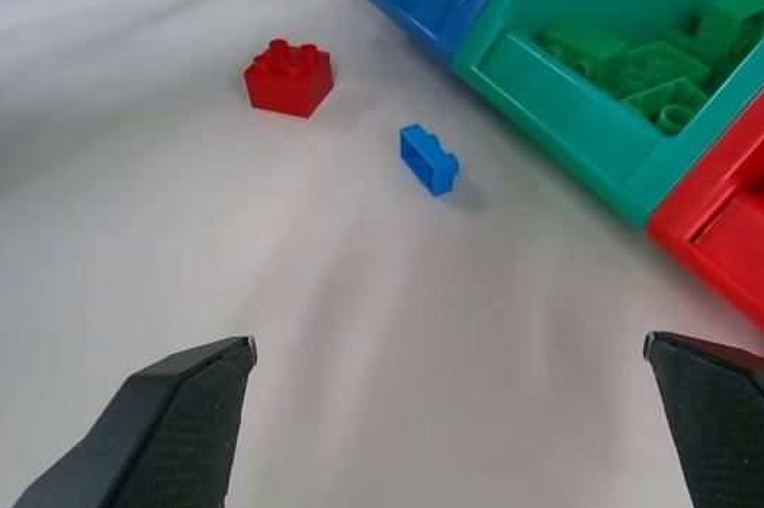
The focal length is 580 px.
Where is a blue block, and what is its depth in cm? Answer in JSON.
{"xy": [423, 154], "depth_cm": 23.2}
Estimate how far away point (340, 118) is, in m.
0.27
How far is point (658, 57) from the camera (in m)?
0.26
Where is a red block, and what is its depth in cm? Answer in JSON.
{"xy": [286, 79], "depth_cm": 26.2}
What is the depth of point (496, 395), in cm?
17.8
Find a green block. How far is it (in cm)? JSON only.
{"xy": [552, 105], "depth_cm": 22.0}
